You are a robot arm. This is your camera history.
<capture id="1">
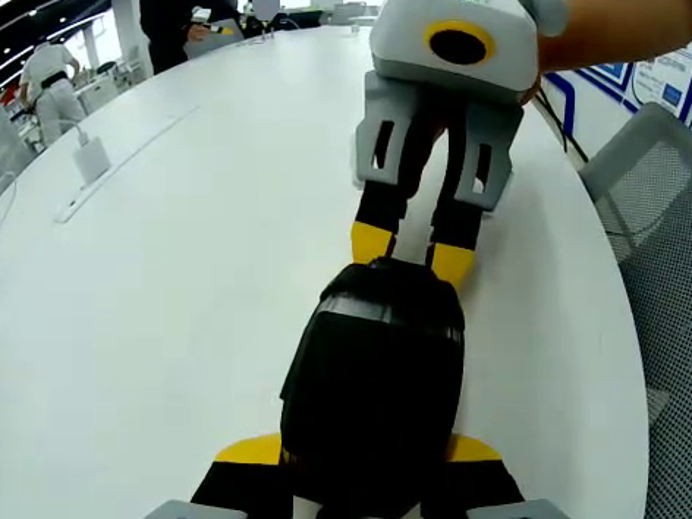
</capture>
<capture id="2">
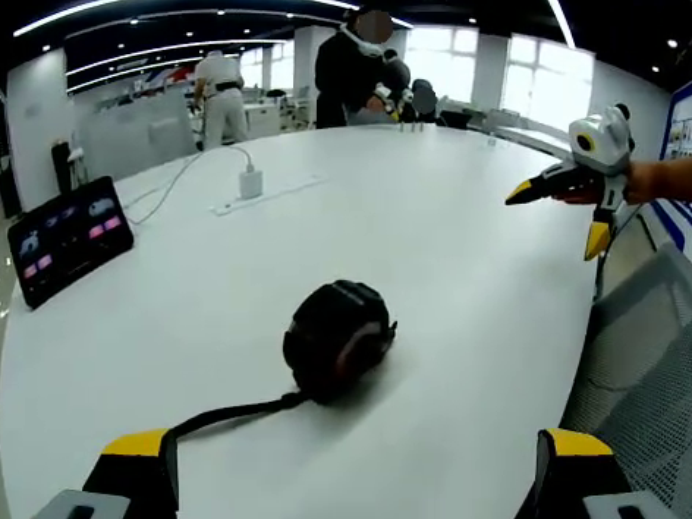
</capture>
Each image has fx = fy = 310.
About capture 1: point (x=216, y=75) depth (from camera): 62 cm.
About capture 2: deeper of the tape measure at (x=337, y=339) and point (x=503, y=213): Point (x=503, y=213).
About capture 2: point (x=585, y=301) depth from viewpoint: 35 cm.
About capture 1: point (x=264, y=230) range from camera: 22 cm.
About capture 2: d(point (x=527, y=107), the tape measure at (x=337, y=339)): 554 cm.
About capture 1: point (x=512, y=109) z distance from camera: 14 cm.
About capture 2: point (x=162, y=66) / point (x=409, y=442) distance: 769 cm.
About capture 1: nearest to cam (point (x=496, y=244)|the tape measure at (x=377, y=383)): The tape measure at (x=377, y=383).
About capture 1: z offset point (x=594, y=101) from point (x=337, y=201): 150 cm.
